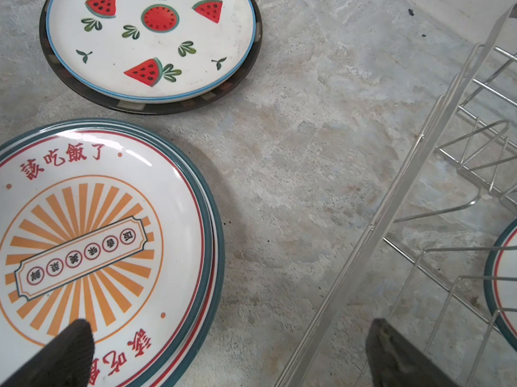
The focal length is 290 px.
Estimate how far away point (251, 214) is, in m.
0.256
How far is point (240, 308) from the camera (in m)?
0.225
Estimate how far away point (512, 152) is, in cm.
31.1
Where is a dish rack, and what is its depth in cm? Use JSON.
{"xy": [515, 174], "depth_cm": 30.0}
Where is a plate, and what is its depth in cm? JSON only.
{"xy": [151, 19], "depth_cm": 31.1}
